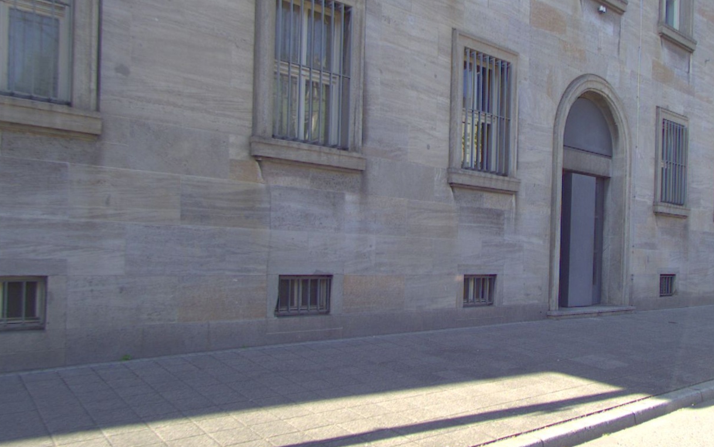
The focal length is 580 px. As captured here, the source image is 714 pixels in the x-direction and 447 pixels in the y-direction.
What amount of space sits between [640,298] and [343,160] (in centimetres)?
840

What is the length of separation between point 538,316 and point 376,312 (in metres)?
3.75

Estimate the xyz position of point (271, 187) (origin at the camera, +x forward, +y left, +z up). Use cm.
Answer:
(755, 106, 43)

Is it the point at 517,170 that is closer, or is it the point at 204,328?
the point at 204,328

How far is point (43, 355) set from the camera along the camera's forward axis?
20.1ft

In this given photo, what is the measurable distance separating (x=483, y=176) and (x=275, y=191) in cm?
375

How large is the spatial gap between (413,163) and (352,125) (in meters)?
1.19

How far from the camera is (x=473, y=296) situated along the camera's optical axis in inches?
388

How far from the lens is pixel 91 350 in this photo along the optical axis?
6.35 meters

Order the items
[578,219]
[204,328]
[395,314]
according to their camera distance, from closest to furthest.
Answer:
1. [204,328]
2. [395,314]
3. [578,219]

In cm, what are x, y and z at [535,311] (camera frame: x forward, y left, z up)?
(1044, -331, -155)

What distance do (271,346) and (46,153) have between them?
3153 millimetres

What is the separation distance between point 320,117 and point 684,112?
1013 cm

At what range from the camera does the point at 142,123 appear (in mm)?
6706

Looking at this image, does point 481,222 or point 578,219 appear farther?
point 578,219

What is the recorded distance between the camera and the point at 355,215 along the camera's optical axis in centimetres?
827

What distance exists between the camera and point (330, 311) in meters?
8.06

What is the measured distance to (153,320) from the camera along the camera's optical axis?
670 centimetres

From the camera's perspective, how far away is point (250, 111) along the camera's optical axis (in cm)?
744

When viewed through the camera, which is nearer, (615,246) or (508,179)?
(508,179)

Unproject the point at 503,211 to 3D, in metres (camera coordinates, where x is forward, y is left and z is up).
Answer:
(10.04, -2.59, 0.21)

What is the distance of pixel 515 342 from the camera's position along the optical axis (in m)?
8.03

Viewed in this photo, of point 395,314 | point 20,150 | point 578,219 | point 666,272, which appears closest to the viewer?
point 20,150
